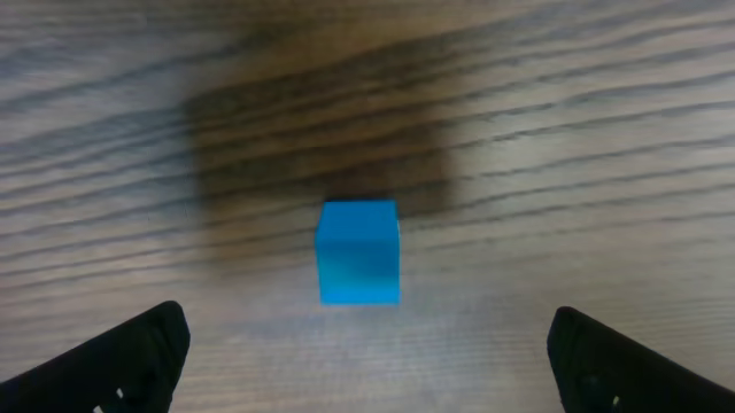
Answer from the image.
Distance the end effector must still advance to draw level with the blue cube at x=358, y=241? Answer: ~2.3 centimeters.
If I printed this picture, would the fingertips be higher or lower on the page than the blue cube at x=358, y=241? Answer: Lower.
